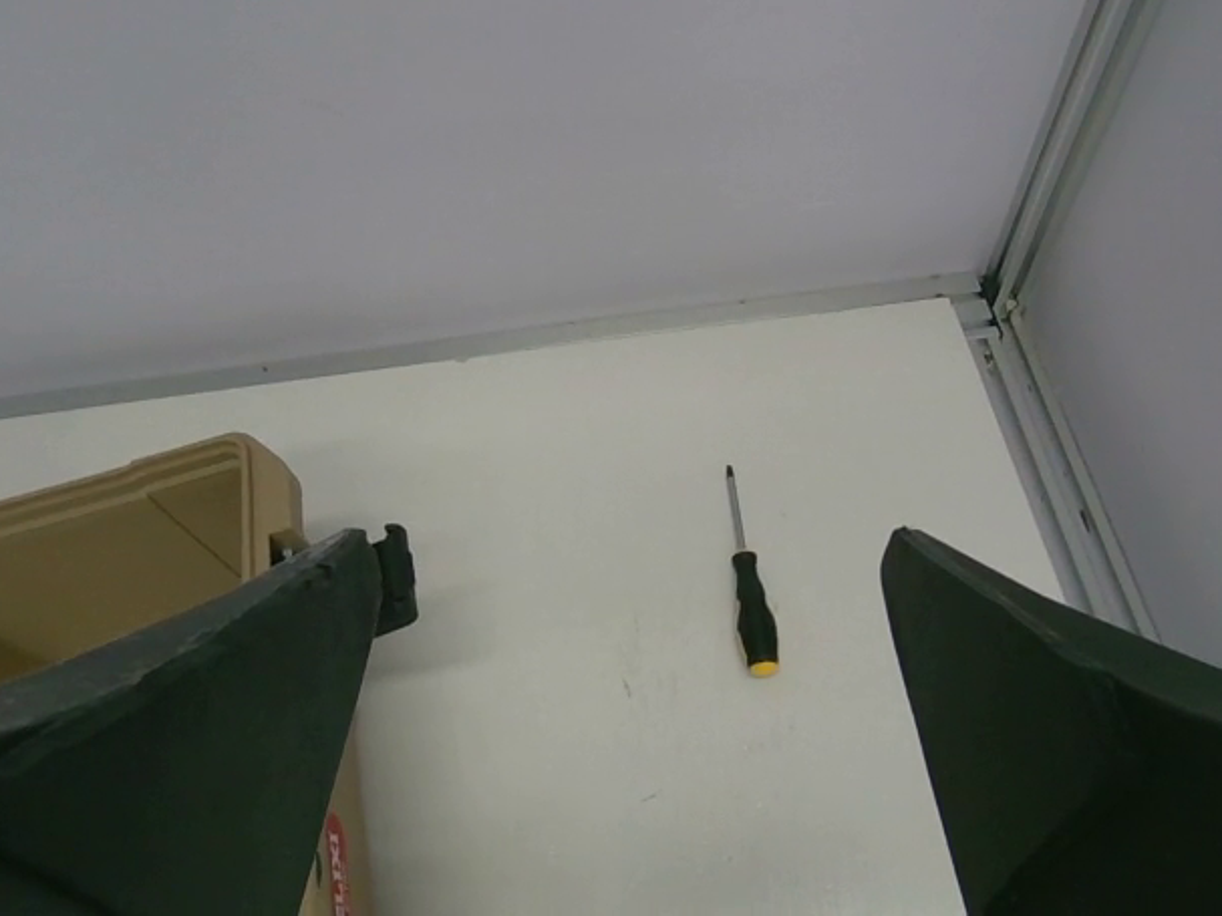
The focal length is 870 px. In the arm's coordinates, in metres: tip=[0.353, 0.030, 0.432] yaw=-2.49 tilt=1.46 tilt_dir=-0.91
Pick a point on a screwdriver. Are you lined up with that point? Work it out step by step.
Screwdriver: pixel (753, 602)
Spot straight below the gripper: (698, 870)
Gap right in the picture ≈ 0.042 m
Gap up in the picture ≈ 0.154 m
Picture right, in the arm's axes = (cos(yaw), sin(yaw)) = (cos(-2.49), sin(-2.49)) = (-0.795, -0.606)
Picture up, in the arm's axes = (-sin(yaw), cos(yaw)) = (0.606, -0.795)
Move = gap right * picture right + gap up * picture up = 0.042 * (-0.795, -0.606) + 0.154 * (0.606, -0.795) = (0.060, -0.148) m
Goal = tip + move = (0.353, 0.030) + (0.060, -0.148) = (0.413, -0.118) m
Length of the move = sqrt(0.060^2 + (-0.148)^2) = 0.160 m
Lined up (within 0.02 m)? 0.160 >= 0.02, so no
